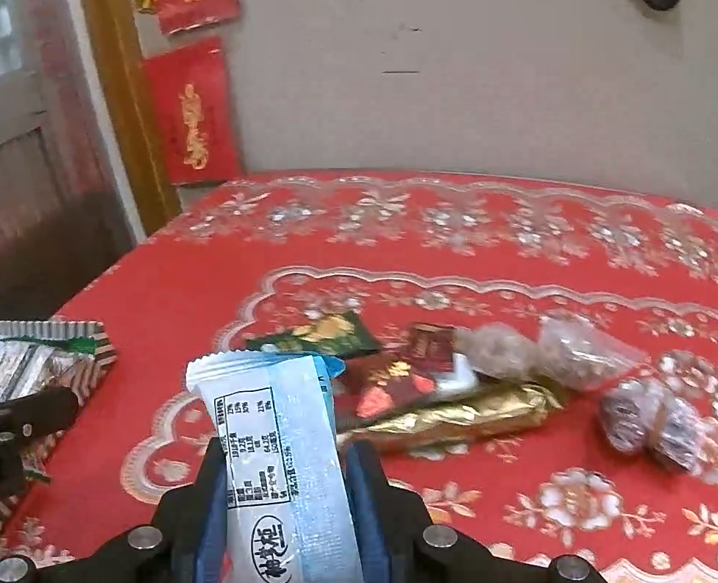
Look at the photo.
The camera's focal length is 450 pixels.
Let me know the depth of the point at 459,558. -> It's about 6.8 cm away.
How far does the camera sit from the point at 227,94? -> 69.9 cm, roughly.
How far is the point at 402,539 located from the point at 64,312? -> Close to 48.7 cm.
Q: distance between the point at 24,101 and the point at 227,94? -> ~34.4 cm
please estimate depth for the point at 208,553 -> Depth: 7.1 cm.
